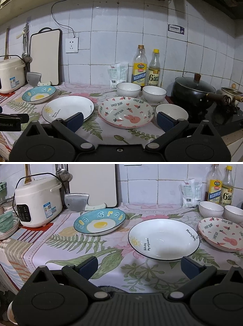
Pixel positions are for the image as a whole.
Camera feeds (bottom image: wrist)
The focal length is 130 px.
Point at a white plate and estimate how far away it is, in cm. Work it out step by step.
Position in the image: (163, 239)
Opposite edges: (127, 237), (200, 242)
Size in pixels = √((200 − 127)² + (242 − 237)²) = 73 px
Physical size ≈ 19.9 cm
Depth = focal length × physical size / size in pixels = 130 × 19.9 / 73 = 35.4 cm
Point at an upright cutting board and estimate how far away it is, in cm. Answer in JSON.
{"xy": [92, 172], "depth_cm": 57.1}
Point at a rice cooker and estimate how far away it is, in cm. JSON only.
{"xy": [36, 203], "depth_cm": 43.2}
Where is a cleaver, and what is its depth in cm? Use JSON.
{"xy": [79, 204], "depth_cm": 62.3}
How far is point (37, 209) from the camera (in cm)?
44.3
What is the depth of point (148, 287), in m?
0.261
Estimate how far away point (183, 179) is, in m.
0.592
